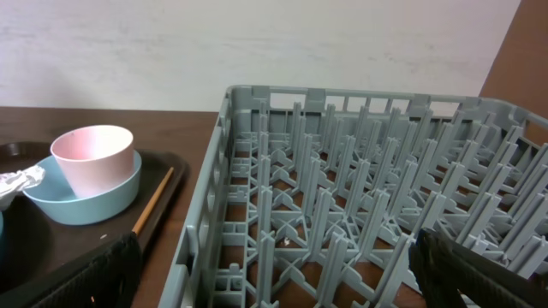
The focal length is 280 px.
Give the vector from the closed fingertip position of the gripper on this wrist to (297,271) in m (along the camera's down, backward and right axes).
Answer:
(0.072, -0.154, 0.024)

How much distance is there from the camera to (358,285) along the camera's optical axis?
0.24 m

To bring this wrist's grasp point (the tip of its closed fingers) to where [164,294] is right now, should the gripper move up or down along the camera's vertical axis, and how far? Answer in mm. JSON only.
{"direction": "down", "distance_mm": 39}

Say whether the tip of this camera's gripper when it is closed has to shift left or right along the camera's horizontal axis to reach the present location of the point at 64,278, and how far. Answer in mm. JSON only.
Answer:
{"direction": "left", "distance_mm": 48}

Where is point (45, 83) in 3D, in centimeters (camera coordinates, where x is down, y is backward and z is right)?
(-14.1, -55.6, -45.7)

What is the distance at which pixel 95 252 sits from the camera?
7.6 cm

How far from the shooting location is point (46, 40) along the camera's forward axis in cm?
51.7

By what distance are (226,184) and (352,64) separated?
390 mm

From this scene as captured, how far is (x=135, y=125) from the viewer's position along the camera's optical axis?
0.53 m

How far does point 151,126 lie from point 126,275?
0.48m

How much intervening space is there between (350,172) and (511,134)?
0.26 meters

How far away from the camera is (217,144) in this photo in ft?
0.92

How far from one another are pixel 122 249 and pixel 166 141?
42.1 centimetres

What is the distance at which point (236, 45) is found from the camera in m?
0.54

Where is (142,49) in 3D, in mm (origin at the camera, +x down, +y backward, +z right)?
(-201, -535, -250)

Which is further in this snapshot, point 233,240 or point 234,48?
point 234,48

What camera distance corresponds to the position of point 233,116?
454 mm

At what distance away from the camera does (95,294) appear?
0.244ft

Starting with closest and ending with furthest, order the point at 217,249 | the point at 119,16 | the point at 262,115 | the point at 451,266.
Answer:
the point at 451,266 < the point at 217,249 < the point at 262,115 < the point at 119,16

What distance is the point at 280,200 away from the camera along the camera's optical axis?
0.34 m

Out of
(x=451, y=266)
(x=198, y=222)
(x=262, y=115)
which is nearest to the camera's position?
(x=451, y=266)

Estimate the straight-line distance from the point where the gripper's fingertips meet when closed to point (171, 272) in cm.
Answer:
8.8

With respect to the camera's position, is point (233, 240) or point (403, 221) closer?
point (233, 240)

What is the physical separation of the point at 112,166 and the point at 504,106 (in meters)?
0.58

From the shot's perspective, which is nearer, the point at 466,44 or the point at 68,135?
the point at 68,135

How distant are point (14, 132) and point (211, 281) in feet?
1.60

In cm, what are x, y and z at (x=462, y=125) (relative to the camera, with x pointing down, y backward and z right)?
(-4.9, -48.9, 34.0)
